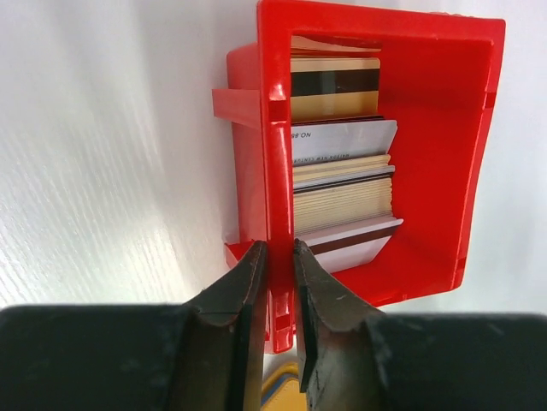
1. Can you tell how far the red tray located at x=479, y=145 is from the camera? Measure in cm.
17.0cm
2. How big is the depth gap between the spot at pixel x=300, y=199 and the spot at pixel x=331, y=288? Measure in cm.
10.1cm
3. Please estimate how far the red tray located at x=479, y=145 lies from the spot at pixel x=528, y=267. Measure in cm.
28.9cm
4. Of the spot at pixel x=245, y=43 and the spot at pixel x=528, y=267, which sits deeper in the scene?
the spot at pixel x=528, y=267
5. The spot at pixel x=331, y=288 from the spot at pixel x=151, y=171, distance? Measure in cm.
12.5cm
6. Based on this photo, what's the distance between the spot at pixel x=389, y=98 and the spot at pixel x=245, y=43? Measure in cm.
9.0cm
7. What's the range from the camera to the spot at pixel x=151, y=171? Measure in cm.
17.6cm
